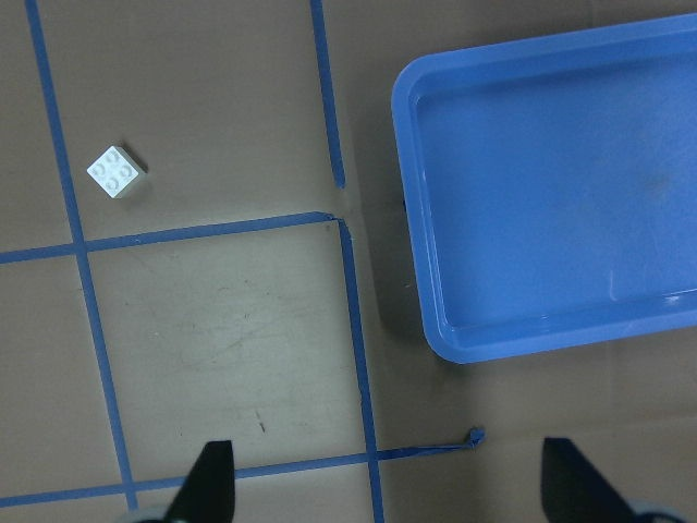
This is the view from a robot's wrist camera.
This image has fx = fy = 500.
- Camera distance of the tray @ column 557, row 195? Answer in centimeters.
- 46.1 cm
- If I'm looking through this camera, how far away is point column 33, row 235? Answer in centimeters.
- 45.8 cm
- Work out how far point column 416, row 167 is from the camera's viewpoint. Answer in centimeters.
- 42.8 cm
- how far away is point column 386, row 279 from the camera in this shot
Answer in centimeters.
- 47.1 cm
- From this vantage point, how far off is point column 633, row 215? Answer in centimeters.
- 46.4 cm
- Estimate the camera's range to point column 239, row 260. Answer in centimeters.
- 46.6 cm
- At what distance from the camera does point column 383, row 124 appear? Answer in centimeters.
- 45.1 cm
- How far apart, point to point, are point column 163, row 207 and the tray @ column 557, row 195? Answer in centimeters.
- 35.8 cm
